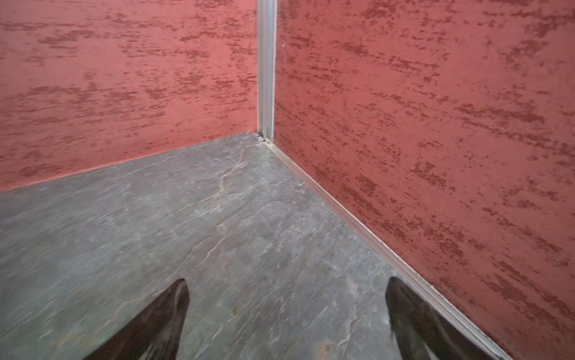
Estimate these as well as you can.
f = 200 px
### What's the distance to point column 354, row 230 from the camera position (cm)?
It's roughly 33.0 centimeters from the lens.

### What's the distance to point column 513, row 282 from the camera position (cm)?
It's roughly 23.0 centimeters from the lens.

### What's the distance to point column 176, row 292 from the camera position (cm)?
It's roughly 8.4 centimeters from the lens.

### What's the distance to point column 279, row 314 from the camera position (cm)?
It's roughly 23.2 centimeters from the lens.

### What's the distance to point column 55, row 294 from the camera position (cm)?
It's roughly 23.4 centimeters from the lens.

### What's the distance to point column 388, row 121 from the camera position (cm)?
It's roughly 29.9 centimeters from the lens.

